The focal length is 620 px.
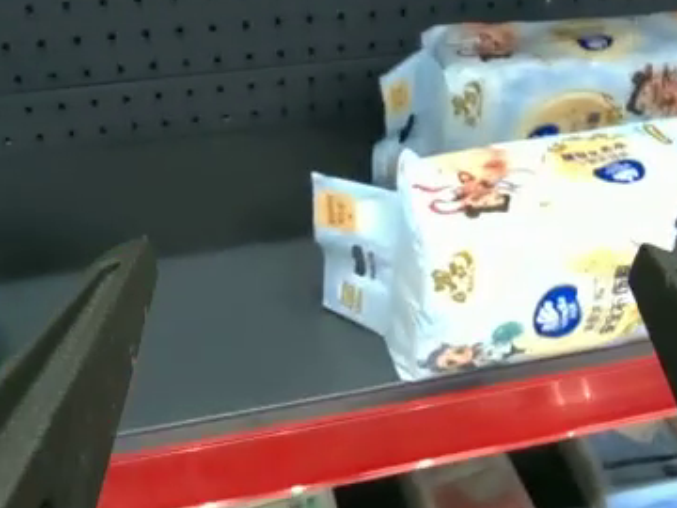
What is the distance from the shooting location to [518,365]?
1.030ft

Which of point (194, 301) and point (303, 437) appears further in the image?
point (194, 301)

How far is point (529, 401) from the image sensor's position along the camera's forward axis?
1.047 feet

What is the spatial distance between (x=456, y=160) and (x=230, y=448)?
0.178 m

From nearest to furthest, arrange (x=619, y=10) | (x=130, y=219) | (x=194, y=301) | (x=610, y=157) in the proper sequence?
1. (x=610, y=157)
2. (x=194, y=301)
3. (x=130, y=219)
4. (x=619, y=10)

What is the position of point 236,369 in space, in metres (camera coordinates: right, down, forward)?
(-0.055, 0.062, 0.328)

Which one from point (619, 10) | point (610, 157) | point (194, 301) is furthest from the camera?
point (619, 10)

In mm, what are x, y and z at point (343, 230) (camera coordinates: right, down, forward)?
(2, -11, 306)

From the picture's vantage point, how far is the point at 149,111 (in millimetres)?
508

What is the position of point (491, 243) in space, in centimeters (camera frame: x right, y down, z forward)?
(6.5, -0.4, 26.2)

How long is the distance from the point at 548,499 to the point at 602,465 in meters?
0.074

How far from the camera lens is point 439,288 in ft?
0.890

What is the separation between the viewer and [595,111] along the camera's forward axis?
40.1 centimetres

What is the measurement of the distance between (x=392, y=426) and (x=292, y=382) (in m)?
0.056

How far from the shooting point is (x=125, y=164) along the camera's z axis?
0.493 m

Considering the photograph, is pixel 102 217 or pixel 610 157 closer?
pixel 610 157

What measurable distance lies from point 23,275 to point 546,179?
320 millimetres

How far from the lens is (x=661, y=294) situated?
0.119 m

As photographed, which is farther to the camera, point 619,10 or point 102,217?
point 619,10

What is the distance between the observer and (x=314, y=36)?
0.497 m

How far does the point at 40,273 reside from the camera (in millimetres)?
397

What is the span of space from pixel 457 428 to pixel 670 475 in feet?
1.555

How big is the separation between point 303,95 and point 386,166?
12.7 cm
